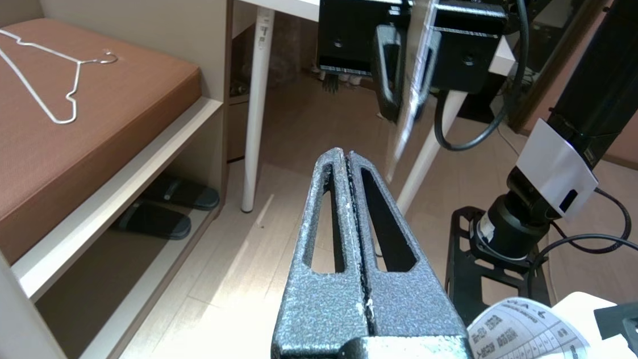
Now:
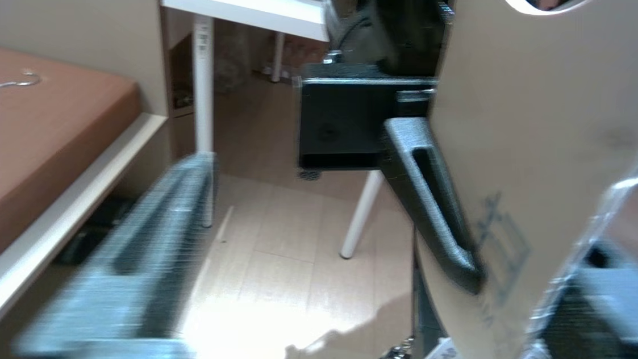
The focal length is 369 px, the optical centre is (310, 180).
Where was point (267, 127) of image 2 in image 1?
[312, 123]
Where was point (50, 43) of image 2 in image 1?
[127, 27]
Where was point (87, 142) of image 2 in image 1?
[153, 117]
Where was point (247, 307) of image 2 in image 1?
[280, 290]
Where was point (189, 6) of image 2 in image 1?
out of view
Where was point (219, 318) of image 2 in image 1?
[253, 297]
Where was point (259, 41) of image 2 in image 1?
[312, 39]
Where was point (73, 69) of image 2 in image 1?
[145, 52]
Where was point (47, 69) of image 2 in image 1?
[123, 50]
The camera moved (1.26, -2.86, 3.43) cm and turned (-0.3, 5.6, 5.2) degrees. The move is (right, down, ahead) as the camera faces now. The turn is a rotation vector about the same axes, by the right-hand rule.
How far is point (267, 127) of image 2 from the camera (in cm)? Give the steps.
Match in image 1: (312, 123)
Lens distortion: small
With the camera's turn undone = (312, 123) rotated by (0.3, -5.6, -5.2) degrees = (271, 122)
Disparity in y = 122 - 127 = -5 px, too small to triangulate
Depth ~ 169.0 cm
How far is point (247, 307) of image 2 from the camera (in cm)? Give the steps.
Match in image 1: (280, 290)
Lens distortion: small
With the camera's turn undone = (280, 290) rotated by (0.3, -5.6, -5.2) degrees = (254, 293)
Disparity in y = 293 - 307 = -14 px
Pixels from centre = 293 - 180 = 113 px
Depth = (focal length * move down - pixels from centre * move ahead) / disparity = (369 * (-2.86) - 113 * 3.43) / (-14) = (-1055.34 - 387.59) / (-14) = -1442.93 / (-14) = 103.1 cm
